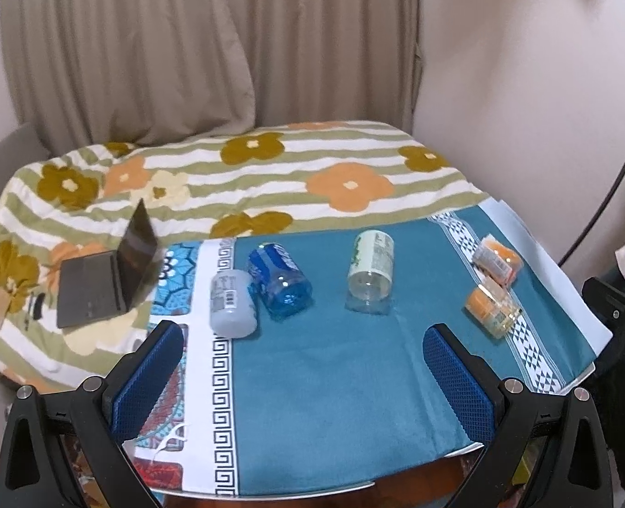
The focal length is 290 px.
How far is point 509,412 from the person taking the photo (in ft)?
0.181

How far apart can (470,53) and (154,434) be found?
151.7 centimetres

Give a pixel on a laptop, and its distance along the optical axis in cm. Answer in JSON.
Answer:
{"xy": [109, 276], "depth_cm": 67.1}

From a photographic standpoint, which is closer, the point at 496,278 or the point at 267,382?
the point at 267,382

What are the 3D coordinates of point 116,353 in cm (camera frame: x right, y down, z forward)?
(-44.7, 23.4, 51.4)

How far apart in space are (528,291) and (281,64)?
1399 millimetres

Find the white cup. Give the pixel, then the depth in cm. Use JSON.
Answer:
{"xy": [232, 304], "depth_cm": 33.2}

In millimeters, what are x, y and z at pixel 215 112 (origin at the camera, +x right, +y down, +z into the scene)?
(-476, -691, 1222)

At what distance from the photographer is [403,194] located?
0.912 meters

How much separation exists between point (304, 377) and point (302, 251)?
217 mm

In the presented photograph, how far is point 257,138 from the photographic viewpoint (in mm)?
1152

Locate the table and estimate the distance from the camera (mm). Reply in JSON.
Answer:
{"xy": [330, 398], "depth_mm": 309}

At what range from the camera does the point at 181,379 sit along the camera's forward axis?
0.315 metres

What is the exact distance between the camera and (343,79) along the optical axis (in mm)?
1315

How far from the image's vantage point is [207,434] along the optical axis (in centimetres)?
26.9

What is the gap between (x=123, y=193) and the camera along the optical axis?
0.938 metres

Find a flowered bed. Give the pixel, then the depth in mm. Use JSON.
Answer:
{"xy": [260, 175], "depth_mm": 979}

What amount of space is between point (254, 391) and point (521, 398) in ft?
1.024

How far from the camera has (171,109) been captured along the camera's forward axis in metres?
1.162

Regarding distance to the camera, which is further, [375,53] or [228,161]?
[375,53]
